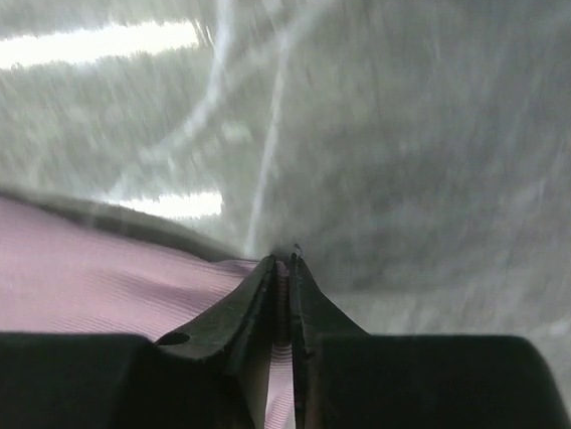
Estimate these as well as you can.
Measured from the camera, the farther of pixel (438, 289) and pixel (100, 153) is pixel (438, 289).
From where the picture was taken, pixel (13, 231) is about 14.4 centimeters away.
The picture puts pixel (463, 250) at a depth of 14.9 centimeters.
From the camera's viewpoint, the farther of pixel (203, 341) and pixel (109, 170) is pixel (109, 170).
